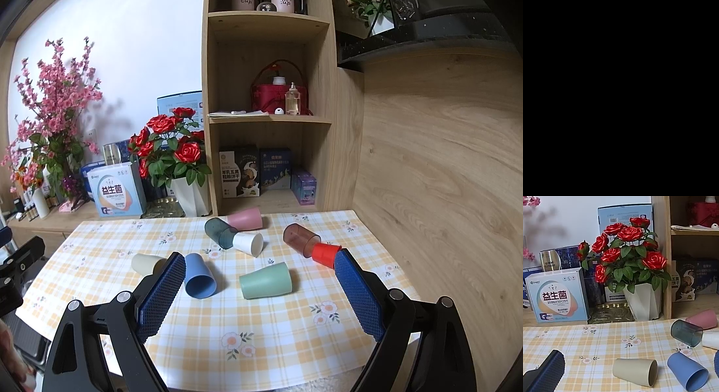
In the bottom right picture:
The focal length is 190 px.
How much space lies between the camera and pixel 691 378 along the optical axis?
0.42 meters

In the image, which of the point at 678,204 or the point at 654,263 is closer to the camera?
the point at 654,263

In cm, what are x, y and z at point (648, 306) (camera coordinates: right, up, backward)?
(11.0, -4.9, -73.2)

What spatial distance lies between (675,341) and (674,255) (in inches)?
20.75

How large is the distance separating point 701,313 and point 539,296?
70.4cm

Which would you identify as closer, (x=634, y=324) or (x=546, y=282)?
(x=634, y=324)

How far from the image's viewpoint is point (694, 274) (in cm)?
86.6

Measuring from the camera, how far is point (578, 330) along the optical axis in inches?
28.41

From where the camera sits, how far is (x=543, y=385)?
0.08 m

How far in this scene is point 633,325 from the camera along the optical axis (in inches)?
28.33

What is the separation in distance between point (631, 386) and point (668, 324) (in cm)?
32.7

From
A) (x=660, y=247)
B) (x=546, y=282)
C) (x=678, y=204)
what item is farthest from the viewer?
(x=678, y=204)

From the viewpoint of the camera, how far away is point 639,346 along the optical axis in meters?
0.60

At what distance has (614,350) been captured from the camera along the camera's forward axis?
0.59m

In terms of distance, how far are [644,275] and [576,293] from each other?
0.33m

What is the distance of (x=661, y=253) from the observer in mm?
706

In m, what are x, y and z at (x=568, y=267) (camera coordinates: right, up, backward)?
(-0.257, 0.129, -0.876)

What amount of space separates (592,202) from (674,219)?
44.6 cm

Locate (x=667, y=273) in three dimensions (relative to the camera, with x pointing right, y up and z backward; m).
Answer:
(0.167, 0.073, -0.646)

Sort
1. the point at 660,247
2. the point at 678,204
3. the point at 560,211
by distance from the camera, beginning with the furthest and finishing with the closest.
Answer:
the point at 560,211, the point at 678,204, the point at 660,247

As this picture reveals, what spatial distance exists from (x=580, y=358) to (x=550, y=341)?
16.9 centimetres

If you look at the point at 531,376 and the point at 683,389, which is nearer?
the point at 531,376

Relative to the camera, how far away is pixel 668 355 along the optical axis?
536 mm
